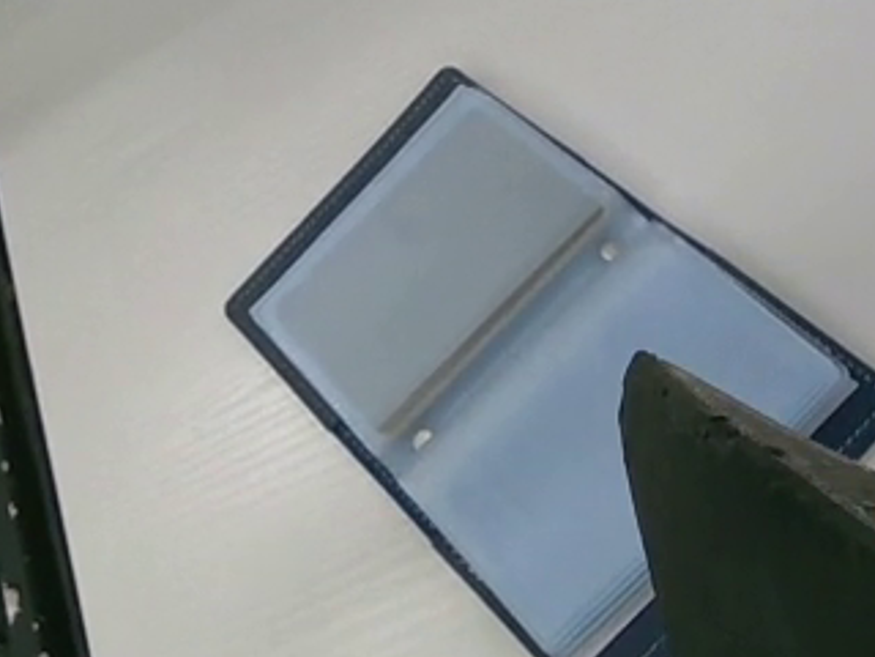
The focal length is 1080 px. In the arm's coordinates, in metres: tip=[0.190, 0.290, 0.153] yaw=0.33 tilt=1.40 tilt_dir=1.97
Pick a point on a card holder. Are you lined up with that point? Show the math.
Card holder: at (460, 307)
Going straight down, the gripper lands at: (530, 577)
Offset right in the image ≈ -0.012 m
Offset up in the image ≈ 0.072 m
Image right, in the arm's axes = (cos(yaw), sin(yaw)) = (cos(0.33), sin(0.33)) = (0.946, 0.324)
Image up, in the arm's axes = (-sin(yaw), cos(yaw)) = (-0.324, 0.946)
Move = offset right × image right + offset up × image up = -0.012 × (0.946, 0.324) + 0.072 × (-0.324, 0.946) = (-0.035, 0.064) m
Goal = tip + move = (0.190, 0.290) + (-0.035, 0.064) = (0.155, 0.354) m
Distance to move = √((-0.035)² + 0.064²) = 0.073 m
Lined up (within 0.02 m)? 0.073 ≥ 0.02, so no
